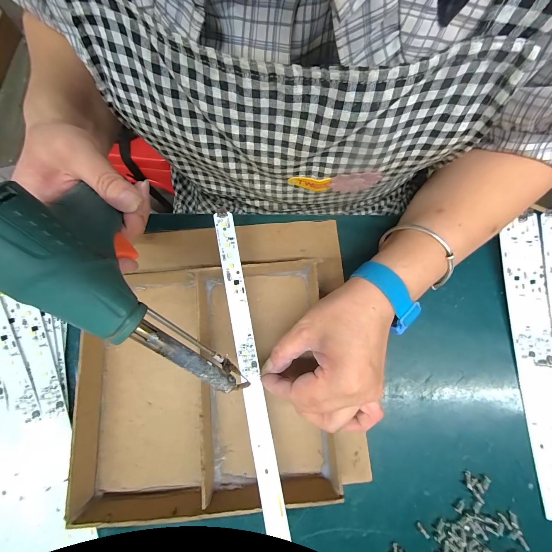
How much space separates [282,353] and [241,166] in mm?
157

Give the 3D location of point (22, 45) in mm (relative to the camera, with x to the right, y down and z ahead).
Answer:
(-1275, -1160, 1320)

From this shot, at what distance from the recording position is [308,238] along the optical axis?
28.9cm

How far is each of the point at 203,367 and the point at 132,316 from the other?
60mm

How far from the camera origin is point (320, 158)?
19.2cm

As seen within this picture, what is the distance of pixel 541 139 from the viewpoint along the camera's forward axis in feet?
0.662

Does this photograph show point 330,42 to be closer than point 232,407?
Yes

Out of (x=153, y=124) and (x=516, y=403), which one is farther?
(x=516, y=403)

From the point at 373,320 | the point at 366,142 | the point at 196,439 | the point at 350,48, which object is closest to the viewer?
the point at 350,48

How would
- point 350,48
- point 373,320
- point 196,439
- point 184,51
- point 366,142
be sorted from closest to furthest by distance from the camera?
point 350,48, point 184,51, point 366,142, point 373,320, point 196,439

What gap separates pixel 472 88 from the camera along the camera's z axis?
142 mm

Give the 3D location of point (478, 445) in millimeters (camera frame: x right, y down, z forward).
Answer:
(195, 163, 253)

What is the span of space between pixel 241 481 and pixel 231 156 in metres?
0.284

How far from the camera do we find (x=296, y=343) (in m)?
0.210

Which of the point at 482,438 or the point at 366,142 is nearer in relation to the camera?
the point at 366,142

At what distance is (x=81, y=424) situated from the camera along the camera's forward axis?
0.746 feet

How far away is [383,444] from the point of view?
0.253m

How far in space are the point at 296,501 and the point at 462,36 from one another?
31.7cm

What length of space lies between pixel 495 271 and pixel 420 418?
0.567ft

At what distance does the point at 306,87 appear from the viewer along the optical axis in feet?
0.478

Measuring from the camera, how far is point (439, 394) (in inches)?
10.27

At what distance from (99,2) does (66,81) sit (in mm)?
122

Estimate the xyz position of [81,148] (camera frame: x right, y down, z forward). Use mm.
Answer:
(-127, -83, 170)
